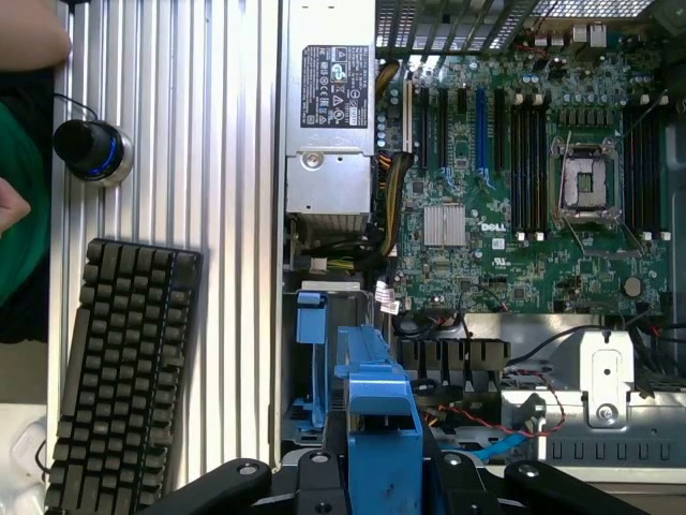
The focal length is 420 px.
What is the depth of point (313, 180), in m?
0.311
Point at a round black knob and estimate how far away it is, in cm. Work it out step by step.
Position in the image: (90, 151)
Opposite edges: (93, 119), (93, 184)
Span in the image = 184 − 119 = 65 px
Physical span ≈ 6.7 cm
Distance from the camera = focal length × physical span / span in the image = 420 × 6.7 / 65 = 43.3 cm
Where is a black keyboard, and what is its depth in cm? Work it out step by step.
Position in the image: (124, 365)
Opposite edges: (66, 374), (179, 392)
Span in the image = √((179 − 66)² + (392 − 374)²) = 114 px
Physical span ≈ 12.1 cm
Distance from the camera = focal length × physical span / span in the image = 420 × 12.1 / 114 = 44.6 cm
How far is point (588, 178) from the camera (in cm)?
45.2
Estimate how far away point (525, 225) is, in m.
0.448
